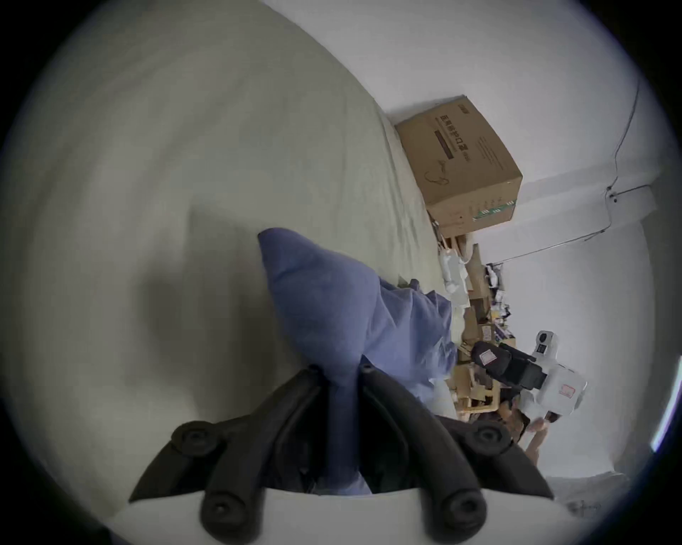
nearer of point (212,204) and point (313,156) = point (212,204)
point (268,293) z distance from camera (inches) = 5
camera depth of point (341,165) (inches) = 10
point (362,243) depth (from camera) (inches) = 10
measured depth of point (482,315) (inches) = 58
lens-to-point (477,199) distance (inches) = 30
